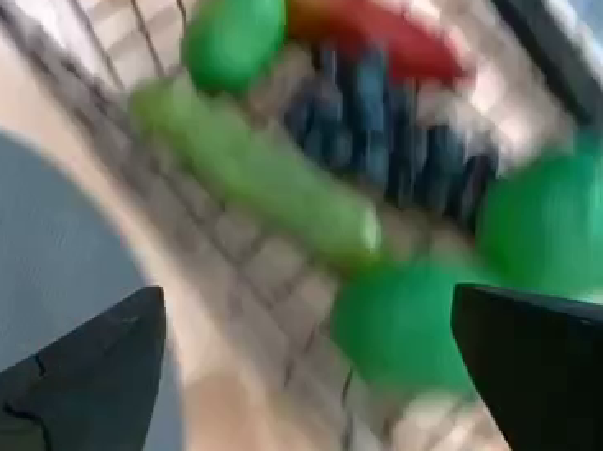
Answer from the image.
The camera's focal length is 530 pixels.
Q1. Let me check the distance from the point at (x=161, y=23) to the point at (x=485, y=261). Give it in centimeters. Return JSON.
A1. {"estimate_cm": 22.9}

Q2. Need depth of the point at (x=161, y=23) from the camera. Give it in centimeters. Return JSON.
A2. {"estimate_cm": 31.5}

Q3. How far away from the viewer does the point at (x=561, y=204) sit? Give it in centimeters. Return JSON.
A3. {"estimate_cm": 23.5}

